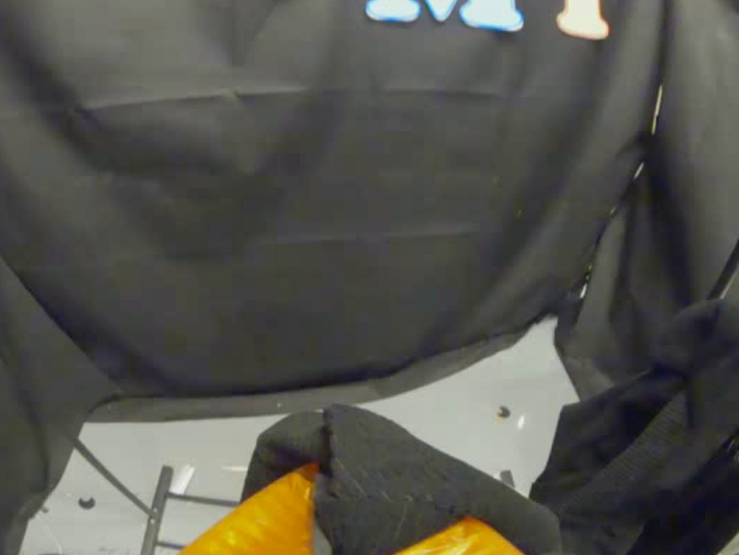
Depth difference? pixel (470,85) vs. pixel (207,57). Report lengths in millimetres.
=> 63 millimetres
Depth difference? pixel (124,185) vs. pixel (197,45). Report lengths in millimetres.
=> 67 millimetres
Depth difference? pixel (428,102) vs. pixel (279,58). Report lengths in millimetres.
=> 53 millimetres
